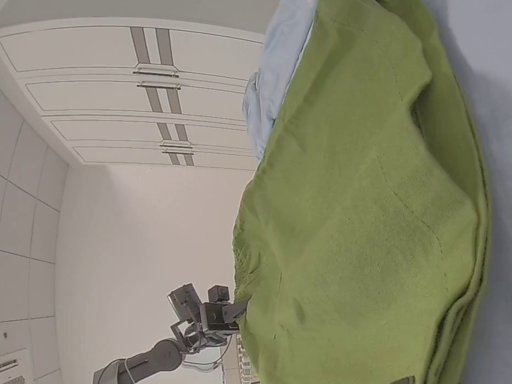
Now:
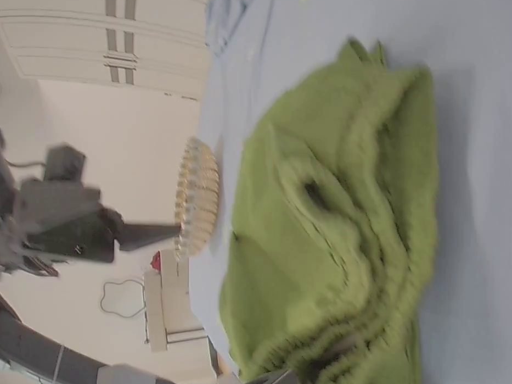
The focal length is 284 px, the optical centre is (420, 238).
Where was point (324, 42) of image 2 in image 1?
hidden
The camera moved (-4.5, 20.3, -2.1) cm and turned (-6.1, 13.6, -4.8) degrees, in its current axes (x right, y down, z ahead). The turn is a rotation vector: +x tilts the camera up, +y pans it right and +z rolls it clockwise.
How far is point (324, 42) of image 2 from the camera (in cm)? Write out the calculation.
In image 1: hidden, so can't triangulate
Depth by eye ~ 23.5 cm
